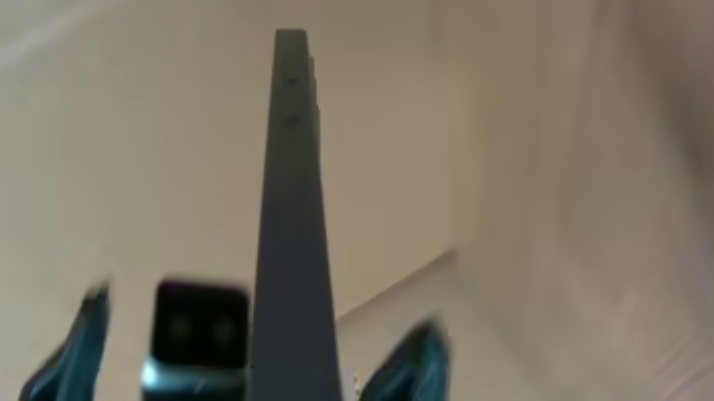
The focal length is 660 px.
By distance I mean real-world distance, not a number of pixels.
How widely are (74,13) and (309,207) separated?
36.3 centimetres

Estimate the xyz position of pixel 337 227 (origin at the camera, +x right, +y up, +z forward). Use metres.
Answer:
(-0.024, -0.032, 0.779)

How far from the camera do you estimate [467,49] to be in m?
0.567

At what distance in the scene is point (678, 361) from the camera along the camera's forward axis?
21.41 inches

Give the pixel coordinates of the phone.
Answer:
[293,256]

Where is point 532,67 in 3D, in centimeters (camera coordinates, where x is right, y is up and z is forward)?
(12.6, 9.6, 48.6)

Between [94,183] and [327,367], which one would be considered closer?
[327,367]

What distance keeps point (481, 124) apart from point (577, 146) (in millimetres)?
149

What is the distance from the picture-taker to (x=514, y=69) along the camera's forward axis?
514 mm

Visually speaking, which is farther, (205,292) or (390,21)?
(390,21)

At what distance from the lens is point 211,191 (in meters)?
0.596

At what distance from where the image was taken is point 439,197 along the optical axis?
33.88 inches

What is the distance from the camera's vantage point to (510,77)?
53.0cm

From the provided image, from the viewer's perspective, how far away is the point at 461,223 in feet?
2.924

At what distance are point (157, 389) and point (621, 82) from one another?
314 mm

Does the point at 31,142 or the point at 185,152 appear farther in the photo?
the point at 185,152

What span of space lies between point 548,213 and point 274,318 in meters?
0.558

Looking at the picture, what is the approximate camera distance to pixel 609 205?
0.500 metres
